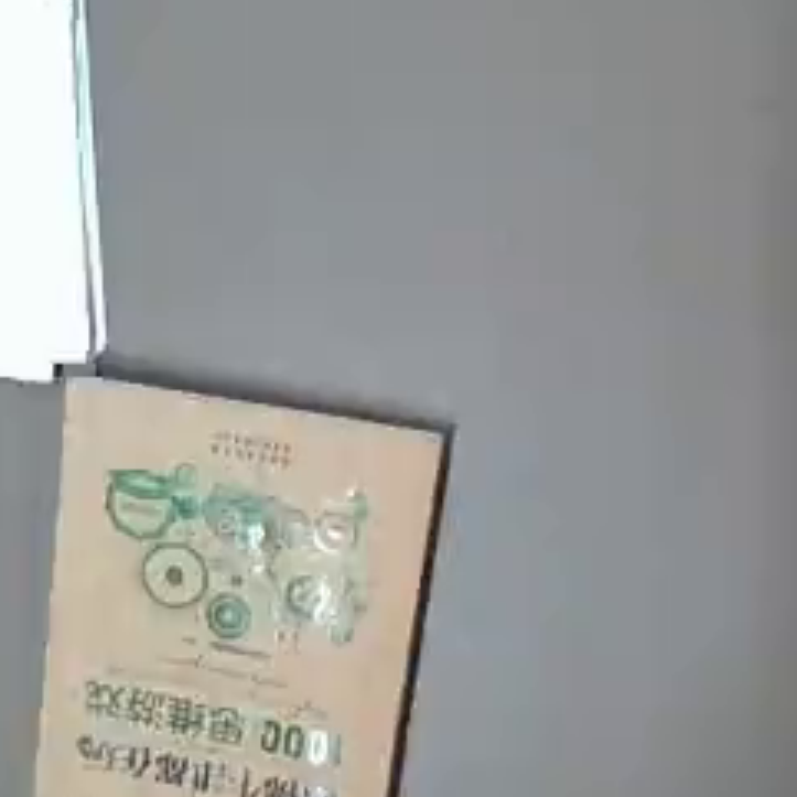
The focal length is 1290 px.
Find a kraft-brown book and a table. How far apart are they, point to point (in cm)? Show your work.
Kraft-brown book: at (246, 639), depth ≈ 59.3 cm
Table: at (639, 692), depth ≈ 60.3 cm
Offset across the image ≈ 18.4 cm
Depth offset = 60.3 - 59.3 = 1.0 cm
Distance = sqrt(offset across the image^2 + depth offset^2) = sqrt(18.4^2 + 1.0^2) = 18.4 cm
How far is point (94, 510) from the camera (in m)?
0.588
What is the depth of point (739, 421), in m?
0.575
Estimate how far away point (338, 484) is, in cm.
57.4
